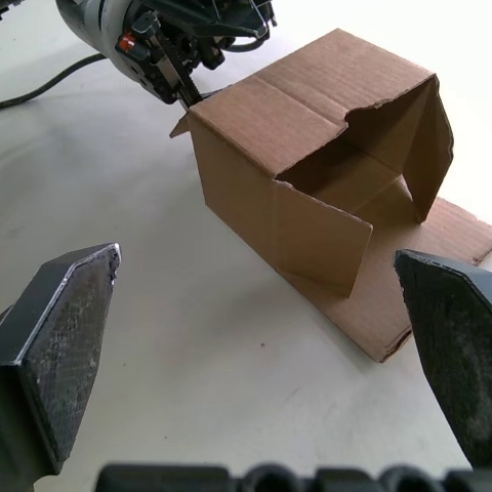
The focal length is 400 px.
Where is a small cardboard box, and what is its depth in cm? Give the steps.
Location: (345, 97)
Opposite edges: (264, 259), (438, 84)
Apparent size = sqrt((438 - 264)^2 + (259 - 84)^2) = 247 px
Real size: about 11.2 cm
Distance from the camera = focal length * real size / apparent size = 400 * 11.2 / 247 = 18.1 cm
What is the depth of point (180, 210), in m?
0.227
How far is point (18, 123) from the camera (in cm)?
31.0
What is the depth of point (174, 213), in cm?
22.7
